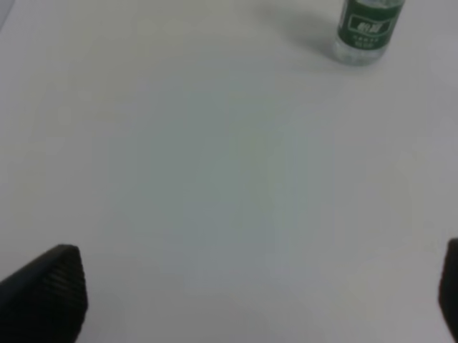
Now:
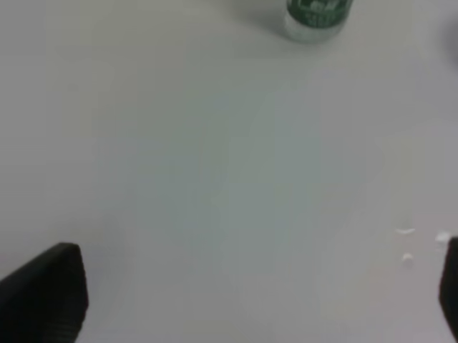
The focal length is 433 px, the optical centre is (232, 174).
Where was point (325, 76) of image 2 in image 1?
[368, 89]
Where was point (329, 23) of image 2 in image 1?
[372, 45]
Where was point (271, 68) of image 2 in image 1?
[322, 81]
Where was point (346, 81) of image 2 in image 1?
[385, 94]
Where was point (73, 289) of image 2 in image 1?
on the gripper
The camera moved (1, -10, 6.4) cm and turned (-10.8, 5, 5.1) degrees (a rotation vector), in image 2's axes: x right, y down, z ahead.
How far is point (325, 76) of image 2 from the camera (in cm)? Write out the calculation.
Match in image 1: (368, 89)
Lens distortion: small
Corrected for the turn = (368, 89) rotated by (10.8, -5, -5.1) degrees = (322, -8)
Parallax in y = -8 - 76 = -84 px
Pixels from centre = -8 - 174 = -182 px
Depth = (focal length * move down - pixels from centre * move ahead) / parallax = (433 * (-10) - (-182) * 6.4) / (-84) = (-4330 - (-1164.8)) / (-84) = -3165.2 / (-84) = 37.7 cm
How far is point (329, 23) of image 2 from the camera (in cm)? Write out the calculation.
Match in image 1: (372, 45)
Lens distortion: small
Corrected for the turn = (372, 45) rotated by (10.8, -5, -5.1) degrees = (324, -57)
Parallax in y = -57 - 23 = -80 px
Pixels from centre = -57 - 174 = -231 px
Depth = (focal length * move down - pixels from centre * move ahead) / parallax = (433 * (-10) - (-231) * 6.4) / (-80) = (-4330 - (-1478.4)) / (-80) = -2851.6 / (-80) = 35.6 cm
